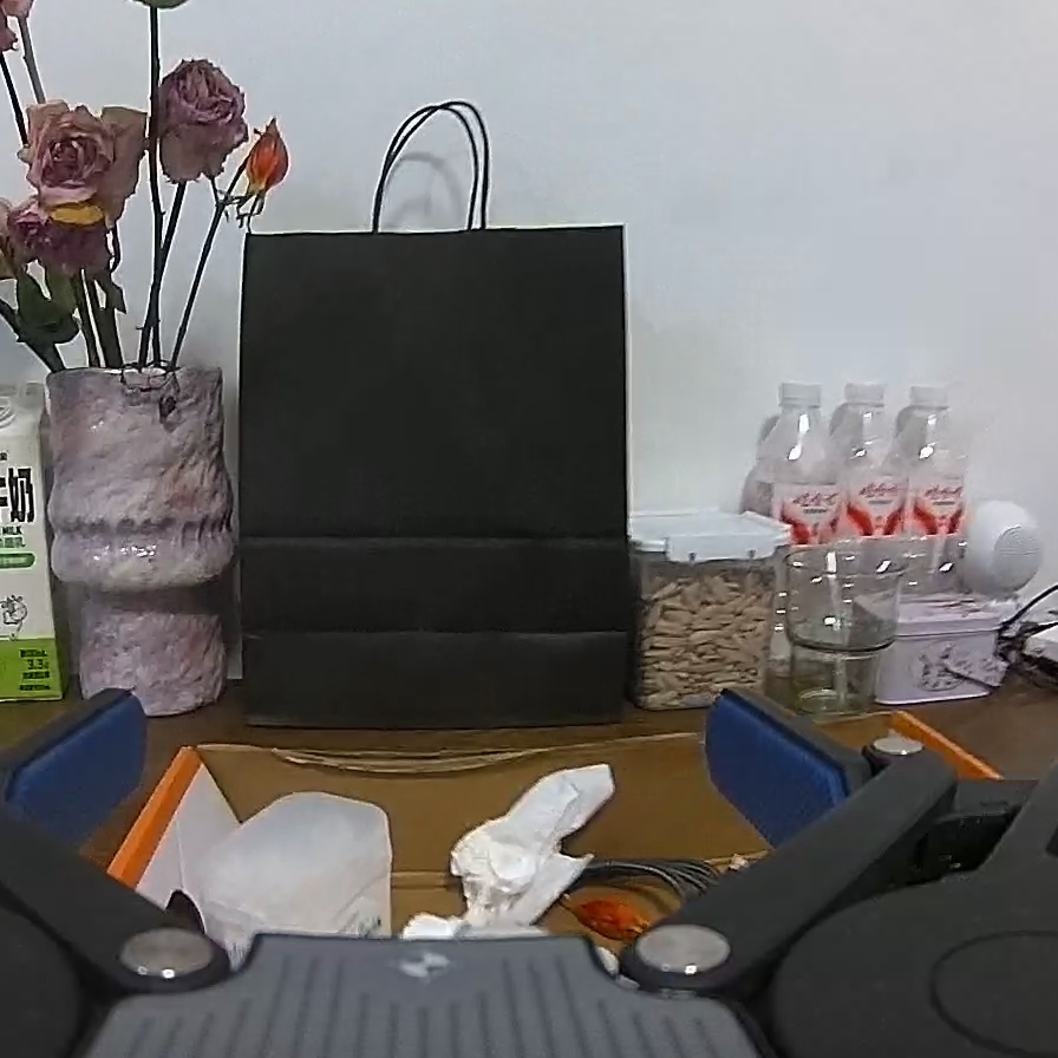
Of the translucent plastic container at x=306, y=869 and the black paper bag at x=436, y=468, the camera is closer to the translucent plastic container.
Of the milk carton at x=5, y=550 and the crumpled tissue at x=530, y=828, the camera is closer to the crumpled tissue.
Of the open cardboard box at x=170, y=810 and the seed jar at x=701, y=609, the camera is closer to the open cardboard box.
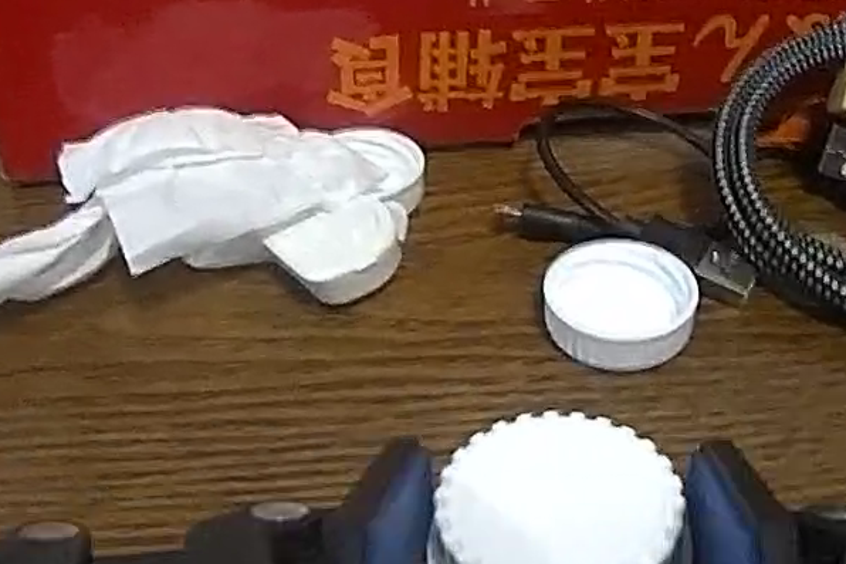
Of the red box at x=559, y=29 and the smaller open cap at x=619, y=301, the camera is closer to the smaller open cap.
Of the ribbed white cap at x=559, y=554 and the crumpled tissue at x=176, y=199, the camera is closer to the ribbed white cap.
